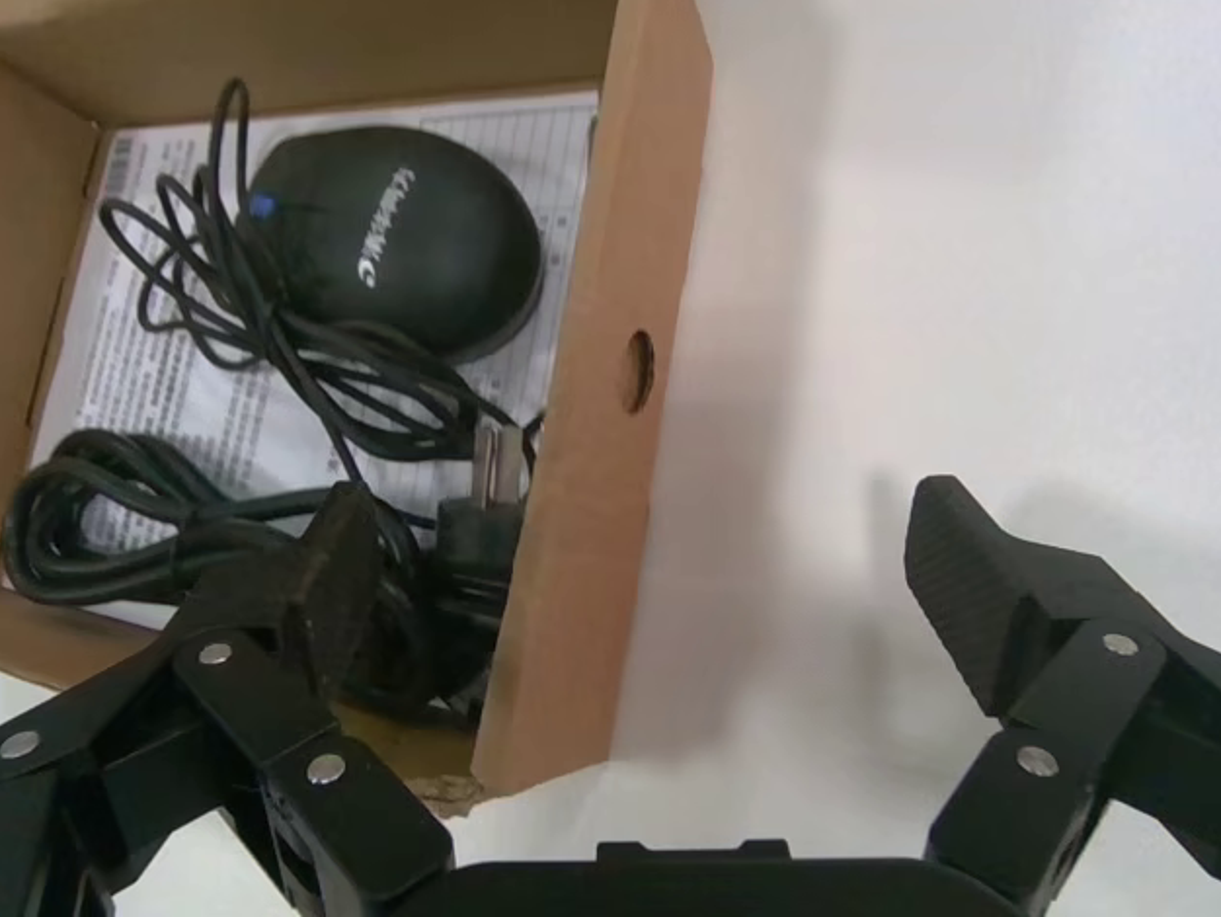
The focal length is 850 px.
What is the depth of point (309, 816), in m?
0.075
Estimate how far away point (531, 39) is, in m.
0.211
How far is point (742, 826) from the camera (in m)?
0.180
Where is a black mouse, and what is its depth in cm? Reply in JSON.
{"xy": [393, 219], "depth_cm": 19.5}
